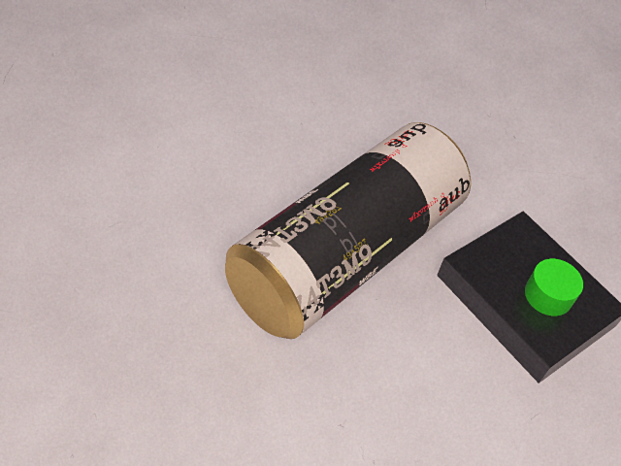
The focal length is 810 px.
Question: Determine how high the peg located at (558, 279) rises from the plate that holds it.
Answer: roughly 1.5 centimeters

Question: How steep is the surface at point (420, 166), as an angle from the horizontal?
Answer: roughly 17°

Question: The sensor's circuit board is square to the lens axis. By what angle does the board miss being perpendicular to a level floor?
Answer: roughly 52°

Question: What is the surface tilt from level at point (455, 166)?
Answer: roughly 41°

